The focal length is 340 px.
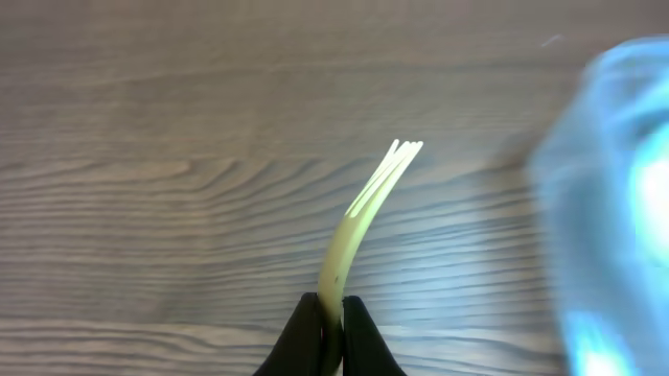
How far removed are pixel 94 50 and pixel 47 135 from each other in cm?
9.4

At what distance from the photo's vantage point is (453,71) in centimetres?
28.2

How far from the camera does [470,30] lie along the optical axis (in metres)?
0.296

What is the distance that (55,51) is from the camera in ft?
1.073

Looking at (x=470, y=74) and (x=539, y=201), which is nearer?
(x=539, y=201)

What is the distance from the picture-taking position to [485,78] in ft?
0.910

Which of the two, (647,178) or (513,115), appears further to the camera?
(513,115)

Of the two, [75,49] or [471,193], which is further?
[75,49]

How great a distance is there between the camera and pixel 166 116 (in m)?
0.290

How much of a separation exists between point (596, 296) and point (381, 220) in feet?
0.473

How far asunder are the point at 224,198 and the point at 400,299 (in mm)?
148

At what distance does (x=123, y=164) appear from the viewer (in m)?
0.276

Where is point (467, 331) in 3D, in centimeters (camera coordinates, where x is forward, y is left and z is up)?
(21.4, -8.3, -9.0)

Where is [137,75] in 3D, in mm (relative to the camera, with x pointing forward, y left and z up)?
(308, 182, 104)

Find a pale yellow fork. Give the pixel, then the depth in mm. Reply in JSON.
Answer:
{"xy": [361, 220], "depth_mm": 95}

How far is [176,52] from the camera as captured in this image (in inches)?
12.37

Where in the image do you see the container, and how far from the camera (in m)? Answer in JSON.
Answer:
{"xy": [617, 210], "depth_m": 0.230}

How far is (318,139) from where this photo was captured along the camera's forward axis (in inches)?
10.62

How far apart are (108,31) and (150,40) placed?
48 millimetres
